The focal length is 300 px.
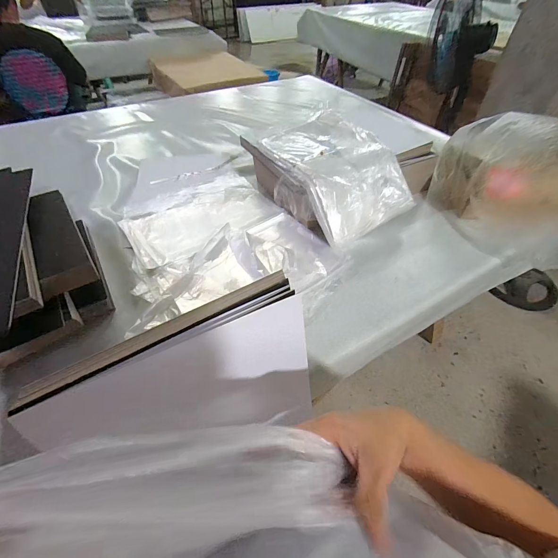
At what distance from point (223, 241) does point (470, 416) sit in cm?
117.9

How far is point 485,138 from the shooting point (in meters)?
0.641

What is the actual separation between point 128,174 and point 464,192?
2.715 feet

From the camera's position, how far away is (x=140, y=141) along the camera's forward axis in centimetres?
96.8

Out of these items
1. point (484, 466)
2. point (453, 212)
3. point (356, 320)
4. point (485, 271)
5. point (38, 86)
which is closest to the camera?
point (484, 466)

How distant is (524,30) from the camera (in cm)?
110.4

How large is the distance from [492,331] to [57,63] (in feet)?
8.015

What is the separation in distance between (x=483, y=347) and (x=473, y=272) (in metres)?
0.948

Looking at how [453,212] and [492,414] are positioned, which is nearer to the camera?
[453,212]

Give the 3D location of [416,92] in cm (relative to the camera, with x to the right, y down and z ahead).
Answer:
(99.8, -135.1, 216.4)

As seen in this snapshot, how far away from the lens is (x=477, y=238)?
64.6 cm

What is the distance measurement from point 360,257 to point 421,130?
709 mm

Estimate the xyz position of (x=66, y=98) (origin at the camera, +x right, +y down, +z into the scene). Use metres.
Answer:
(-1.121, -0.949, 1.572)

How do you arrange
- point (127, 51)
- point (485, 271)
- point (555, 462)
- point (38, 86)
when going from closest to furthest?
point (485, 271) < point (555, 462) < point (38, 86) < point (127, 51)

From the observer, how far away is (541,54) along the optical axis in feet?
3.574

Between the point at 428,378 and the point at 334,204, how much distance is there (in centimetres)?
98.5

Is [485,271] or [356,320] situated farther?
[485,271]

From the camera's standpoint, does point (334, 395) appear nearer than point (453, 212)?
No

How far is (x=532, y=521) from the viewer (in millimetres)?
256

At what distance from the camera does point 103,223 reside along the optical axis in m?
0.694

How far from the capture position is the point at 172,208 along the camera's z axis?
27.43 inches

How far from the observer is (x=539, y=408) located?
1160 mm

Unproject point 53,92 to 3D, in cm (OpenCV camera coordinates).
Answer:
(-115.3, -95.2, 152.5)
